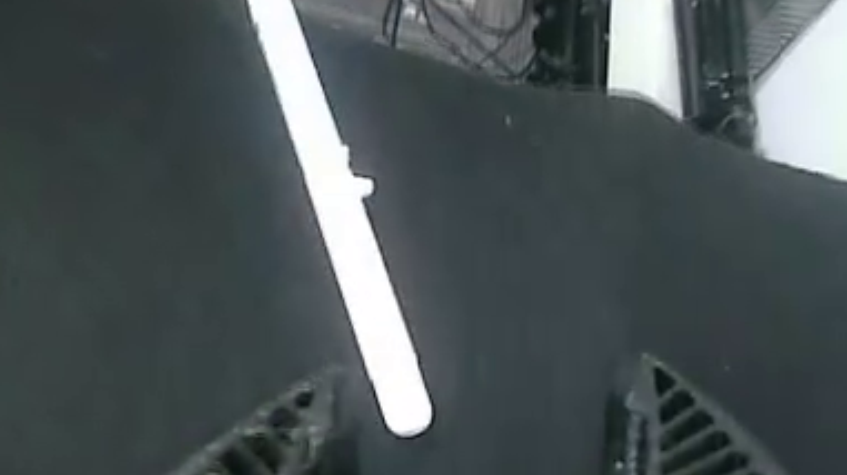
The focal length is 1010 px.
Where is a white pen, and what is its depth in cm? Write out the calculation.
Location: (332, 205)
Endpoints: (312, 203), (373, 183)
Span in pixels = sqrt((373 - 312)^2 + (203 - 183)^2) = 64 px
Physical span ≈ 1.7 cm
Depth = focal length * physical span / span in pixels = 1010 * 1.7 / 64 = 26.8 cm
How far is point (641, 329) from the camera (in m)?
0.263
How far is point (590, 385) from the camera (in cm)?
25.3
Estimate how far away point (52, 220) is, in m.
0.238
